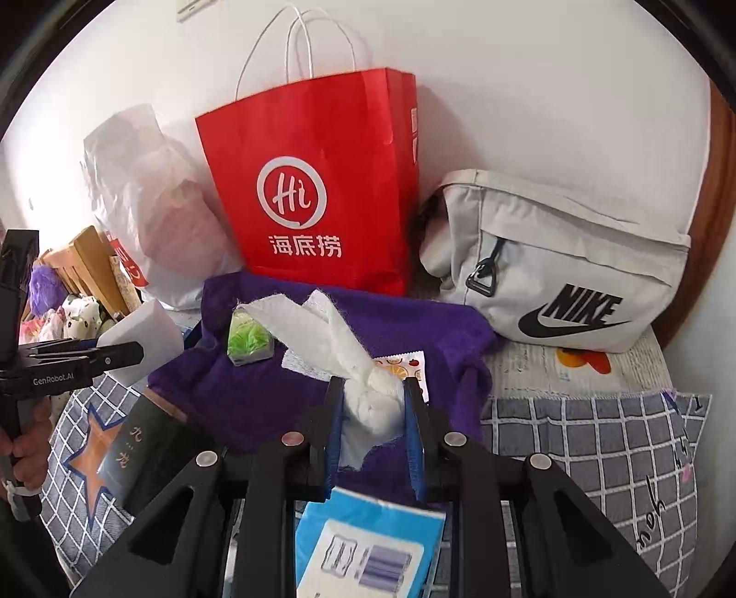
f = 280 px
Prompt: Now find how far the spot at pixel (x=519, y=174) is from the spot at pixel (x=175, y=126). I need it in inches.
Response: I'd say 21.8 in.

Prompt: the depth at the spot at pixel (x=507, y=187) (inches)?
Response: Close to 8.7 in.

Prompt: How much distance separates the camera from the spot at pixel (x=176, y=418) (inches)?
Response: I'd estimate 7.7 in.

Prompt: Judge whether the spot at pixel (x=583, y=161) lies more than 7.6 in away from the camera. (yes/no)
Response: yes

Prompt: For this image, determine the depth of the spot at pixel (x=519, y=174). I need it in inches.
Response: Maybe 11.8 in.

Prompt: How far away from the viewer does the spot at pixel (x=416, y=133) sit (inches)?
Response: Roughly 10.9 in from the viewpoint.

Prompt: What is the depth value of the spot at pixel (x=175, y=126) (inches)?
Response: Its depth is about 12.6 in.

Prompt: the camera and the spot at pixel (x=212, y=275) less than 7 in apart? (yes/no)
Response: no

